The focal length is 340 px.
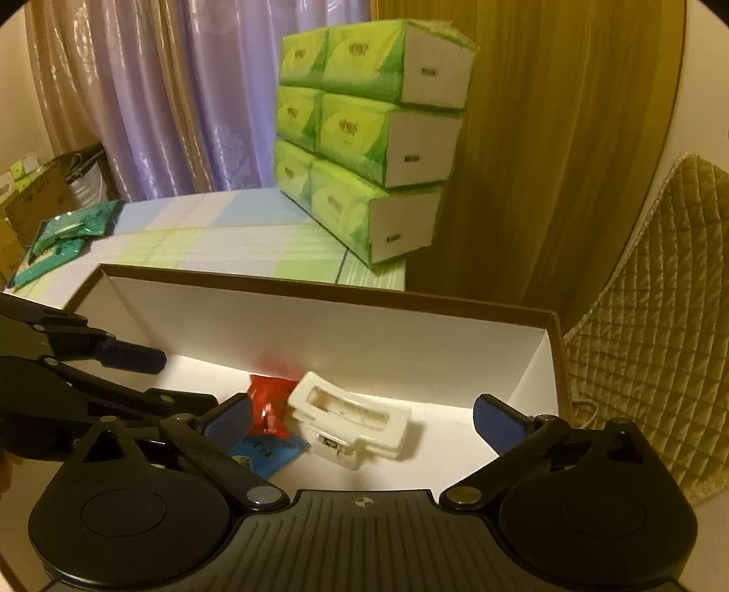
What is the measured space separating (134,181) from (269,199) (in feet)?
4.415

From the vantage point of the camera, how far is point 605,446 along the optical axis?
0.065 metres

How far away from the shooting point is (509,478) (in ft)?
0.202

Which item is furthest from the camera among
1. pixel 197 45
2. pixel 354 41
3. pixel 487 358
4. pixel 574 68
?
pixel 197 45

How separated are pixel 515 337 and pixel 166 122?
155.4 centimetres

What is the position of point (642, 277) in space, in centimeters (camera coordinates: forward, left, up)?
(40.2, -44.3, 6.2)

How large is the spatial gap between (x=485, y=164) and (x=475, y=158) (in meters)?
0.018

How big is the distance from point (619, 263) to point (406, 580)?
74.9cm

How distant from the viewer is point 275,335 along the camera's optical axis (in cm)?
22.8

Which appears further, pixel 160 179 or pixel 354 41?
pixel 160 179

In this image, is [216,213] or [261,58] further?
[261,58]

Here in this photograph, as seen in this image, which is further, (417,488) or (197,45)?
(197,45)

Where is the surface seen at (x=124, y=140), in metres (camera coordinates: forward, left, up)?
(1.141, 1.106, 0.818)

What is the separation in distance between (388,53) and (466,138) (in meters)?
0.248

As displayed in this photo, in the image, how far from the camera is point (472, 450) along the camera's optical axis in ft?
0.750

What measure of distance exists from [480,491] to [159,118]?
63.37 inches

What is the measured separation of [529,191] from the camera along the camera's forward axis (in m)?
0.482

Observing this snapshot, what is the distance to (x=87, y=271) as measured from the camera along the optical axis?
41.5 cm

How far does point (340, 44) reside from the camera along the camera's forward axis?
0.871 feet

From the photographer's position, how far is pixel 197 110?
1.069m

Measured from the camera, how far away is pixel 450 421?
9.68 inches

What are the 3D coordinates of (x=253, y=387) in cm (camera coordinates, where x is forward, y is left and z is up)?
(25.0, 8.4, -5.4)

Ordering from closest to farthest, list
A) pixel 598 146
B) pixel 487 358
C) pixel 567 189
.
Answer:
pixel 487 358 → pixel 598 146 → pixel 567 189
